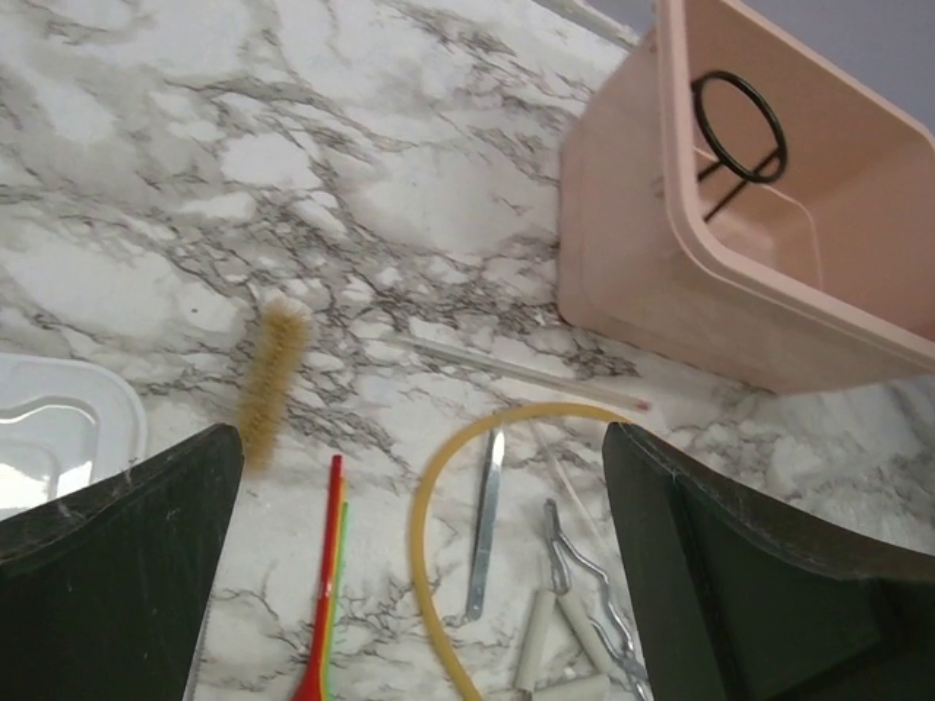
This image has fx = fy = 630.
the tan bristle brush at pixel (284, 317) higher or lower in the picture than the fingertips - Higher.
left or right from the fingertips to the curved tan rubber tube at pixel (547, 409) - Right.
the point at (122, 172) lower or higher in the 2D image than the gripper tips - Higher.
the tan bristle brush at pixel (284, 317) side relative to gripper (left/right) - Left.
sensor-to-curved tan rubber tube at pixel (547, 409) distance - 410 millimeters.
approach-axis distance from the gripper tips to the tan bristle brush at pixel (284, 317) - 155 millimeters.
